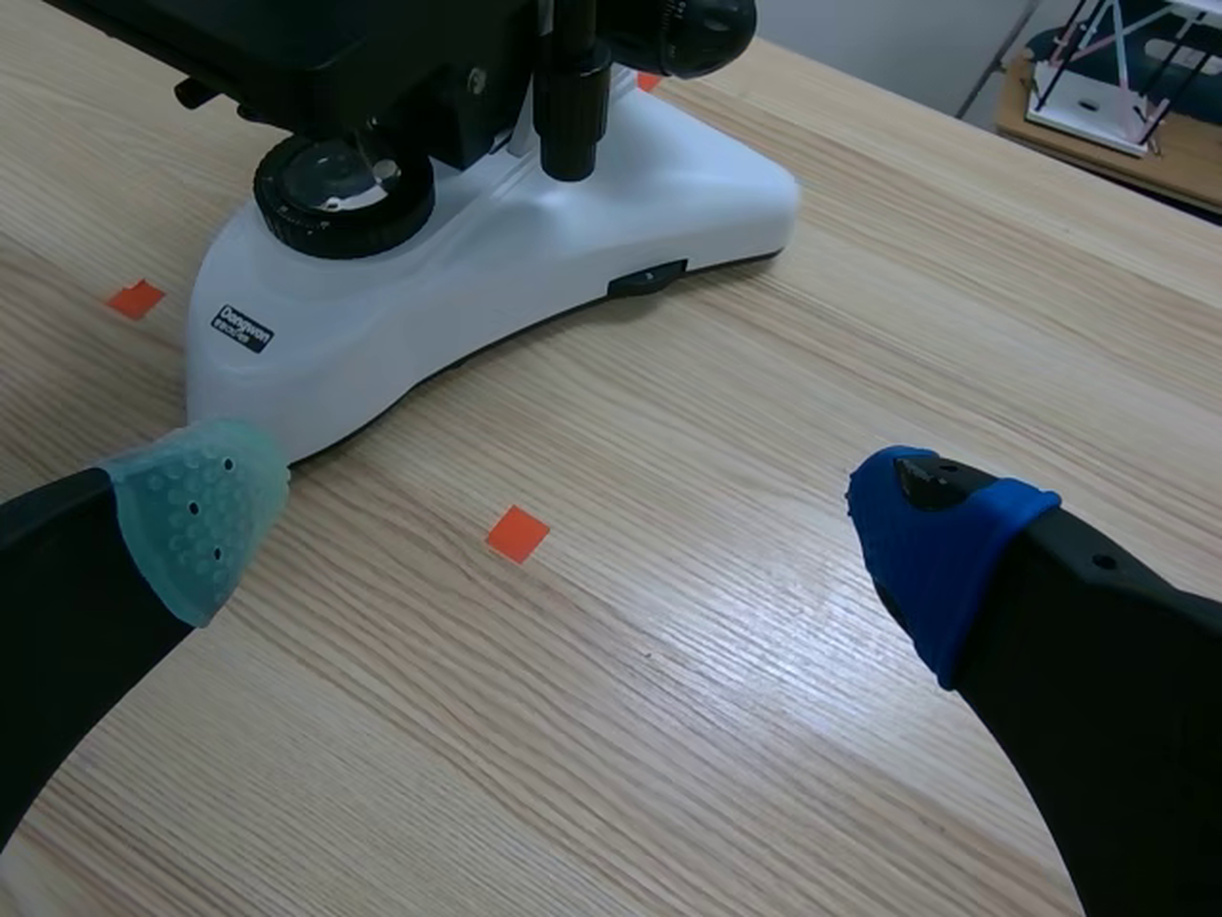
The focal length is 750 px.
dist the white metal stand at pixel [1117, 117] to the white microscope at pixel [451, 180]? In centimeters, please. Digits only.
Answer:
109.2
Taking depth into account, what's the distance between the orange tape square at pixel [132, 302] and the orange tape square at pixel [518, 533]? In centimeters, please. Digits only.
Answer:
21.4
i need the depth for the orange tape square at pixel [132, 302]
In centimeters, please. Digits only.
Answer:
34.0
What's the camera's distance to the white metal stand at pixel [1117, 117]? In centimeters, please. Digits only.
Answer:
100.8
